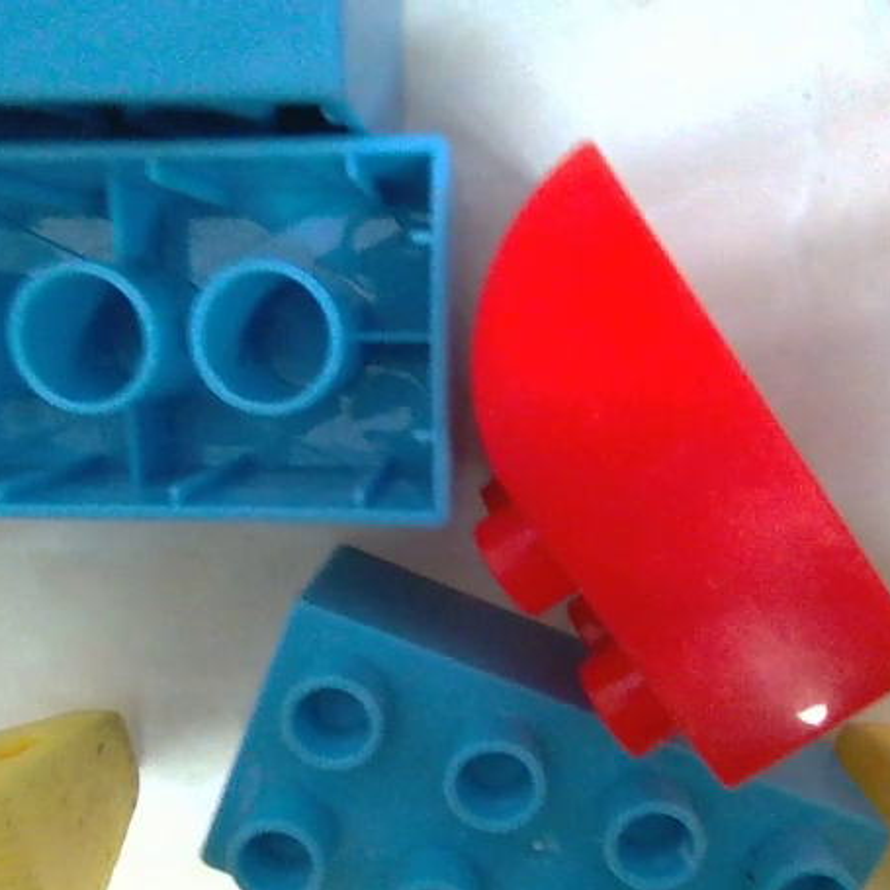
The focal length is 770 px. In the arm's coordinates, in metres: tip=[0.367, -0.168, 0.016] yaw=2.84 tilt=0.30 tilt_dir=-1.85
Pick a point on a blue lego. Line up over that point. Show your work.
Blue lego: at (173, 327)
Going straight down, the gripper lands at: (482, 756)
Error right in the picture ≈ -0.028 m
Error up in the picture ≈ 0.051 m
Picture right, in the arm's axes = (cos(yaw), sin(yaw)) = (cos(2.84), sin(2.84)) = (-0.955, 0.297)
Picture up, in the arm's axes = (-sin(yaw), cos(yaw)) = (-0.297, -0.955)
Move = error right * picture right + error up * picture up = -0.028 * (-0.955, 0.297) + 0.051 * (-0.297, -0.955) = (0.012, -0.057) m
Target = tip + move = (0.367, -0.168) + (0.012, -0.057) = (0.379, -0.225) m
Length of the move = sqrt(0.012^2 + (-0.057)^2) = 0.058 m
Lined up to begin with (within 0.02 m)? 0.058 >= 0.02, so no
